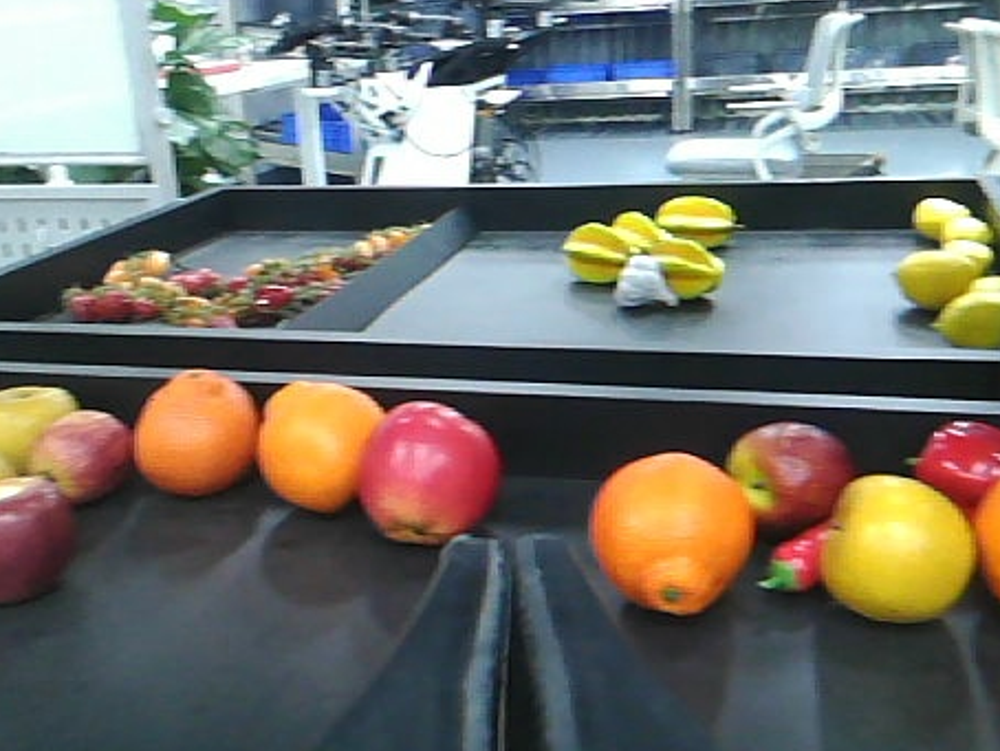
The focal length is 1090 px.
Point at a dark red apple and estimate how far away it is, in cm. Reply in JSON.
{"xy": [430, 470], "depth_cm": 70.5}
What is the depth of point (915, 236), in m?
1.435
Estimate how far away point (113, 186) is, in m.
1.699
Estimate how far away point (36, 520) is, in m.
0.692
